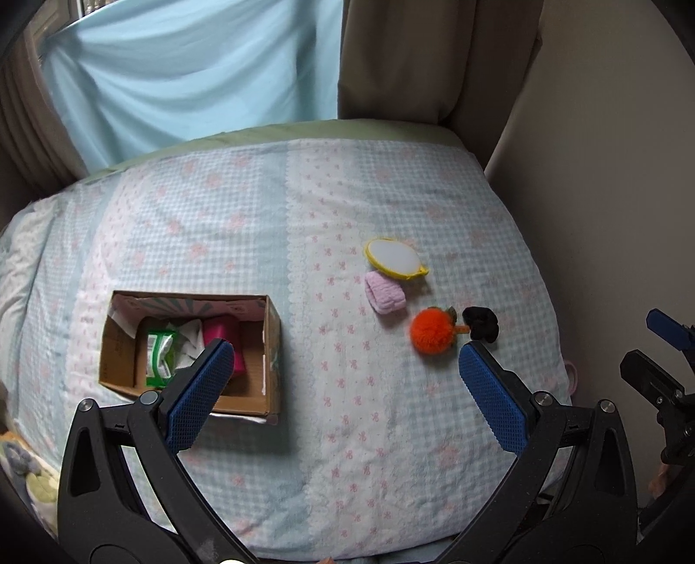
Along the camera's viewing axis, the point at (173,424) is 6 centimetres out.
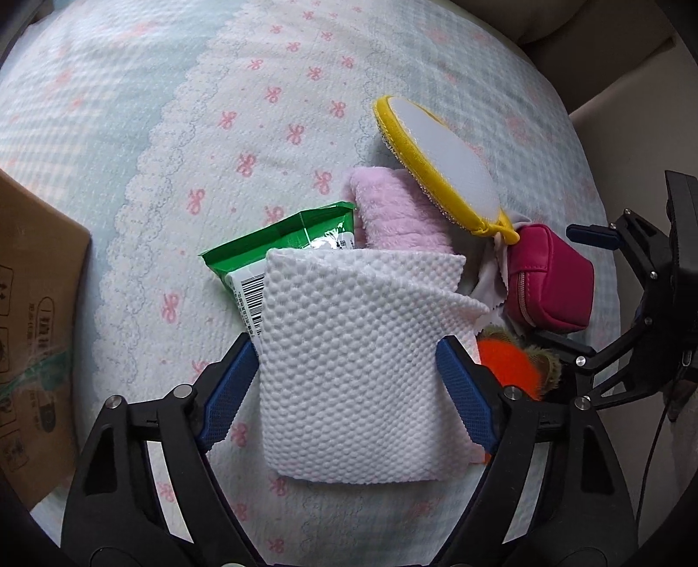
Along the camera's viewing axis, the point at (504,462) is 4 centimetres out.
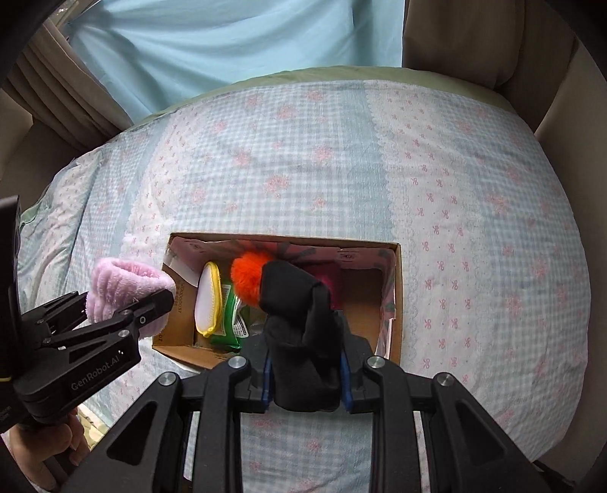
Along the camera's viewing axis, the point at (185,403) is 6 centimetres out.
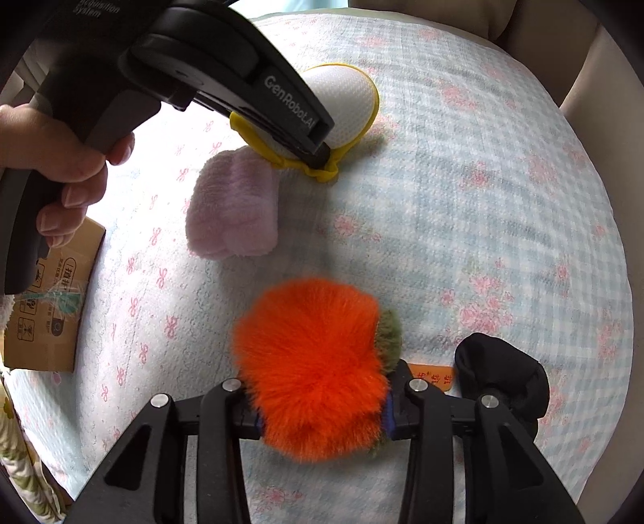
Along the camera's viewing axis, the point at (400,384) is 8 centimetres out.
